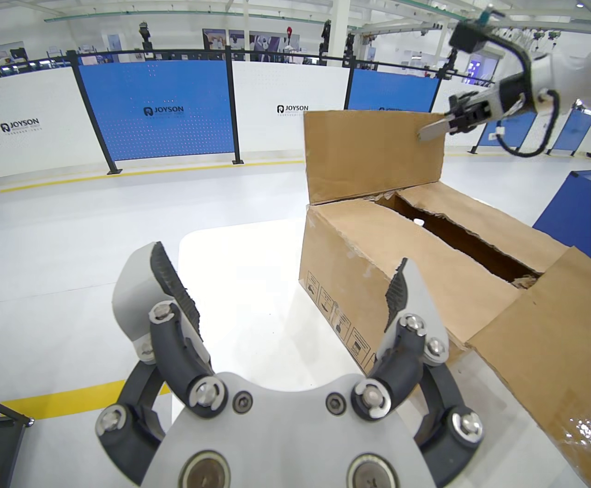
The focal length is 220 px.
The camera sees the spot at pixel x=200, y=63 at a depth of 2.16 metres.
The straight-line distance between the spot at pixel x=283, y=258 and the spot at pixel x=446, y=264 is 0.30 metres.
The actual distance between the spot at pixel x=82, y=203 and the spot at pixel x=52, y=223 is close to 0.34 metres.
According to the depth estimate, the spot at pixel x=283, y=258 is 0.47 metres from the camera.
